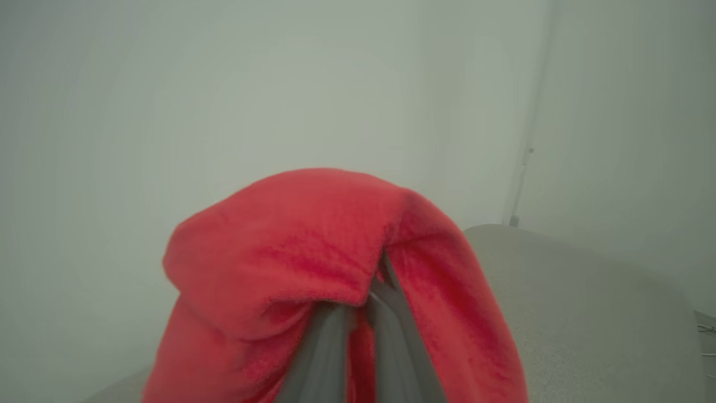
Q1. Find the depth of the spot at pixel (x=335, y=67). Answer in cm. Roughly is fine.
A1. Approximately 48 centimeters

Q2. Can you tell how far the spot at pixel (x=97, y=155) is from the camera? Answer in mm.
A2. Approximately 333 millimeters

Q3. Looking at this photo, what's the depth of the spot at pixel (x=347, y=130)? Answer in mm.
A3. Approximately 550 millimeters

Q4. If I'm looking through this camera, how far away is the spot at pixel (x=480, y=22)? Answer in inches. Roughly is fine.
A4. Approximately 26 inches

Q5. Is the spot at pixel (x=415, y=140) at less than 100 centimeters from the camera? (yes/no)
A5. Yes

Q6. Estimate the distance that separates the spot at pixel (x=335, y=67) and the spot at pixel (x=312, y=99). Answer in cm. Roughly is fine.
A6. Approximately 7 centimeters

